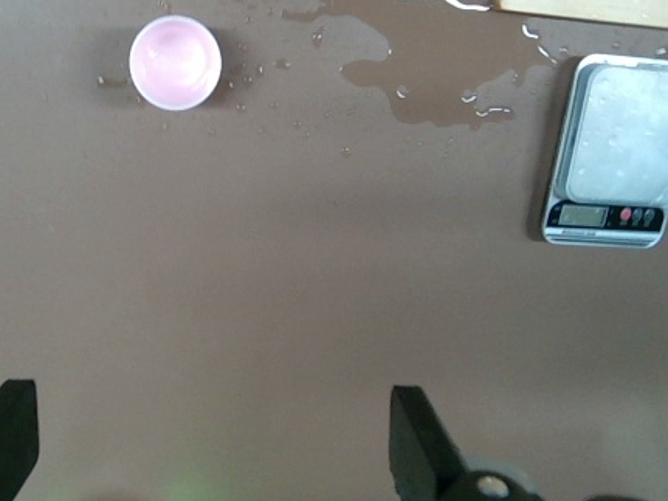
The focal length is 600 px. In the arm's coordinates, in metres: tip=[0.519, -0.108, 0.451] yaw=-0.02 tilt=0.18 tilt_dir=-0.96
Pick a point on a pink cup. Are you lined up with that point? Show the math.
Pink cup: at (174, 53)
Going straight down, the gripper lands at: (194, 150)
Gap right in the picture ≈ -0.015 m
Gap up in the picture ≈ 0.097 m
Picture right, in the arm's axes = (cos(yaw), sin(yaw)) = (cos(-0.02), sin(-0.02)) = (1.000, -0.020)
Picture up, in the arm's axes = (-sin(yaw), cos(yaw)) = (0.020, 1.000)
Move = gap right · picture right + gap up · picture up = -0.015 · (1.000, -0.020) + 0.097 · (0.020, 1.000) = (-0.013, 0.097) m
Target = tip + move = (0.519, -0.108) + (-0.013, 0.097) = (0.506, -0.011) m
Distance to move = √((-0.013)² + 0.097²) = 0.098 m
Lined up (within 0.02 m)? 0.098 ≥ 0.02, so no
